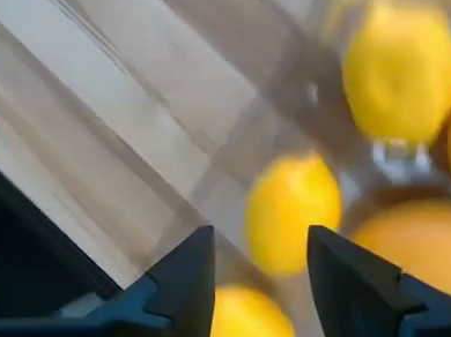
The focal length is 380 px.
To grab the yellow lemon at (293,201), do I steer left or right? Right.
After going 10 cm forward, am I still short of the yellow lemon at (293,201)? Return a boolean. False
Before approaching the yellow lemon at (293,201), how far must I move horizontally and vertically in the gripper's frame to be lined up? Right by 2.1 cm, then down by 2.4 cm.
